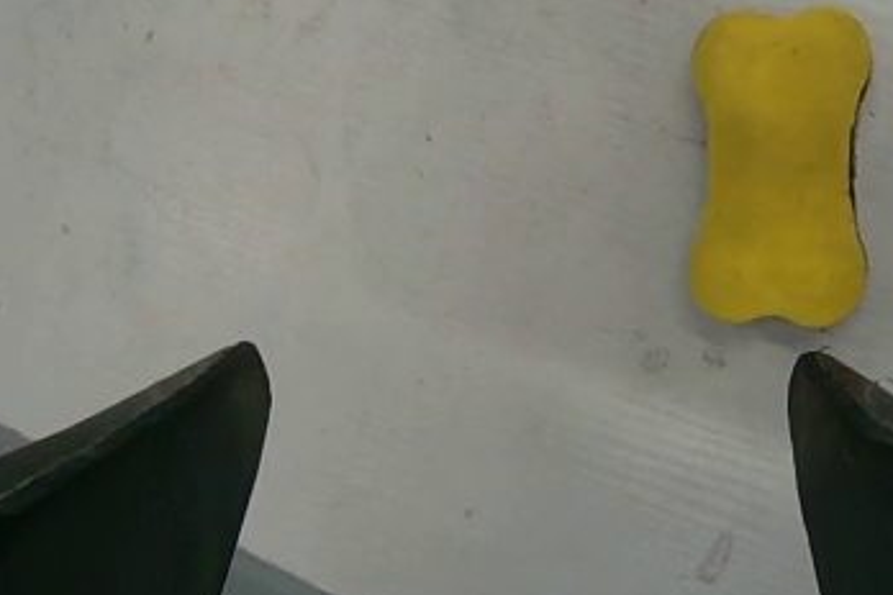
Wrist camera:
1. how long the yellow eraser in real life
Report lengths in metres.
Roughly 0.069 m
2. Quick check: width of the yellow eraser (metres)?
Roughly 0.033 m
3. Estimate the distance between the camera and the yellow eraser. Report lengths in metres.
Roughly 0.229 m
